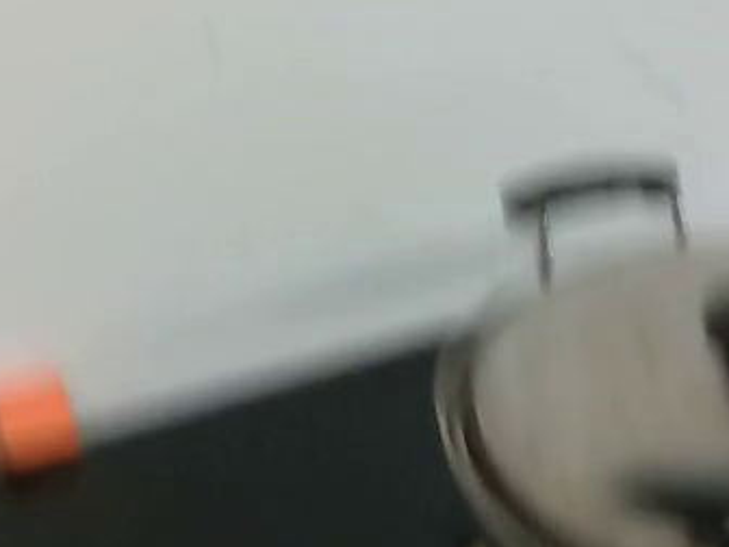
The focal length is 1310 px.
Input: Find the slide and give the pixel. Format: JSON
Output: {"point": null}
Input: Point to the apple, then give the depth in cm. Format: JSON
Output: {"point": null, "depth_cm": null}
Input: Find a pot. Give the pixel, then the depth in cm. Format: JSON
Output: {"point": [662, 409], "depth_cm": 44.4}
